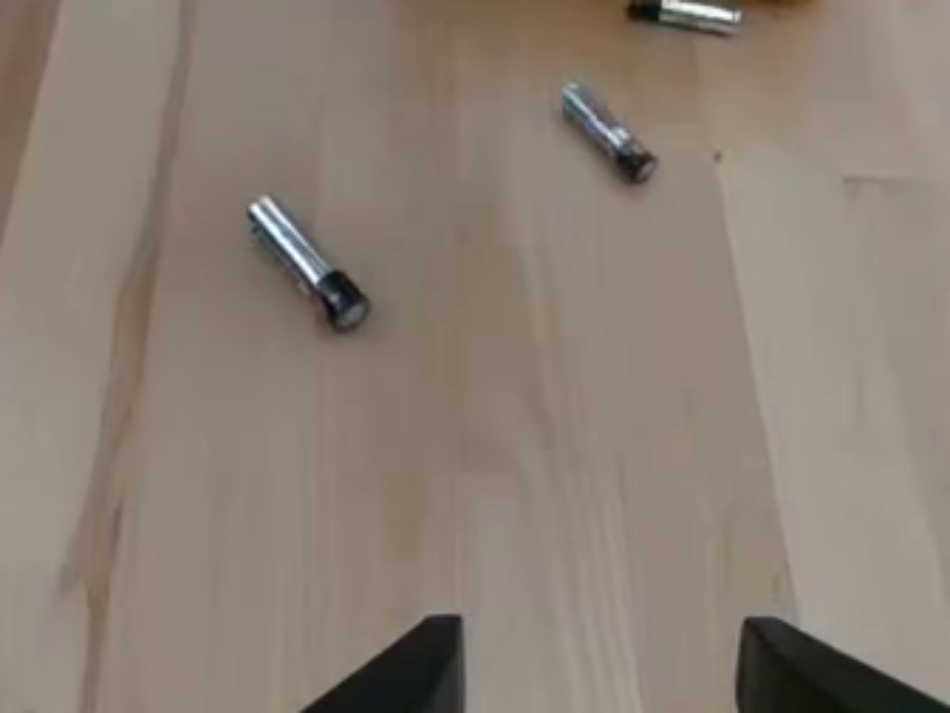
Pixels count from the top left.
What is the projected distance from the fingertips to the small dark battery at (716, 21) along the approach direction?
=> 30.1 centimetres
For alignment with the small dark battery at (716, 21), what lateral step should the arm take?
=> 6.5 centimetres to the right
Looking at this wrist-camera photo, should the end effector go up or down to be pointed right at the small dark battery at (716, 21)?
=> up
